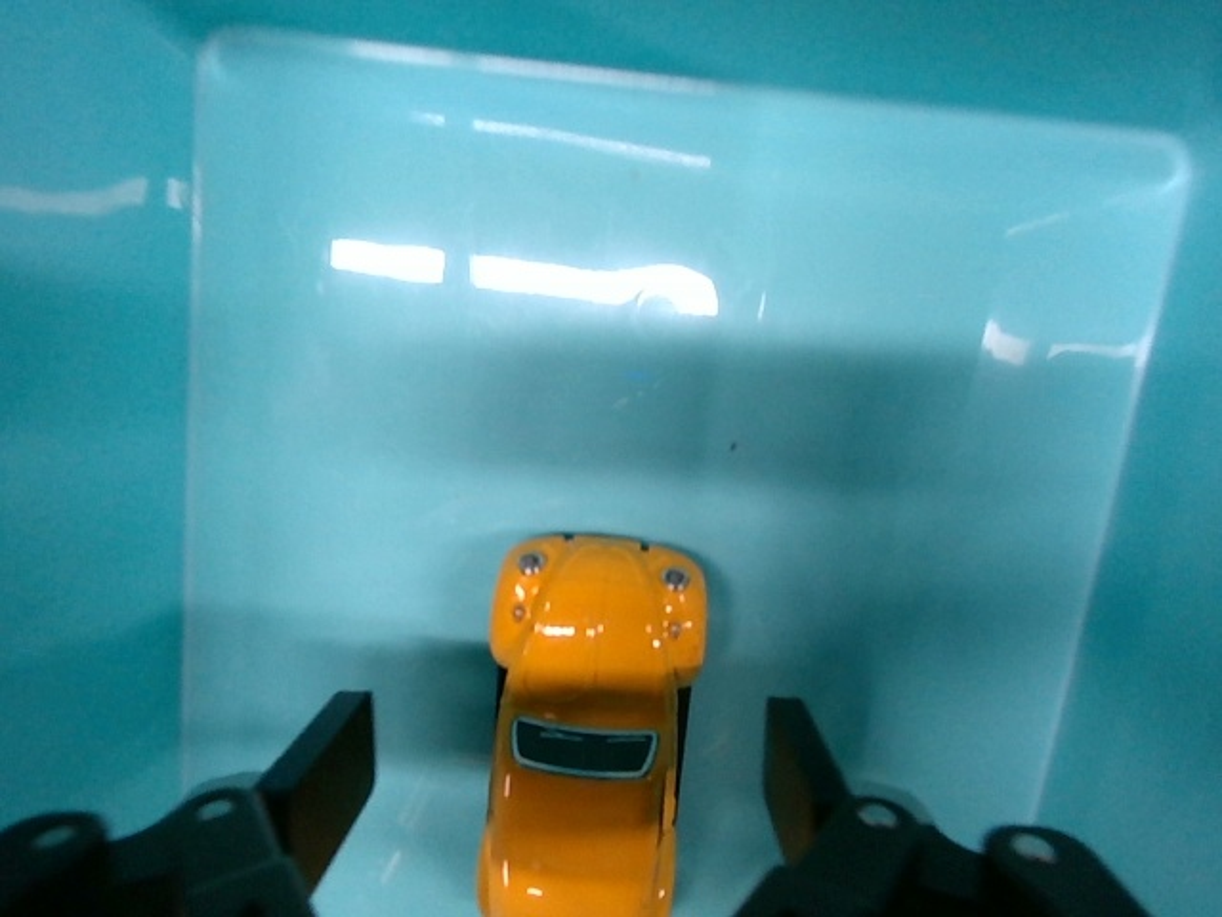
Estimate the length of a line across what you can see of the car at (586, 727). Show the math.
Physical size ≈ 3.9 cm
Endpoints: (496, 723), (683, 732)
Size in the image = √((683 - 496)² + (732 - 723)²) = 187 px
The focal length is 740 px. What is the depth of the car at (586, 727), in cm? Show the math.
Distance = focal length · physical size / size in the image = 740 · 3.9 / 187 = 15.4 cm
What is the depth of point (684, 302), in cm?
16.8
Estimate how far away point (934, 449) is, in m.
0.172
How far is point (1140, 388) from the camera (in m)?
0.168
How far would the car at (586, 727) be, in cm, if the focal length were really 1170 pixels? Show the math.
Distance = focal length · physical size / size in the image = 1170 · 3.9 / 187 = 24.4 cm
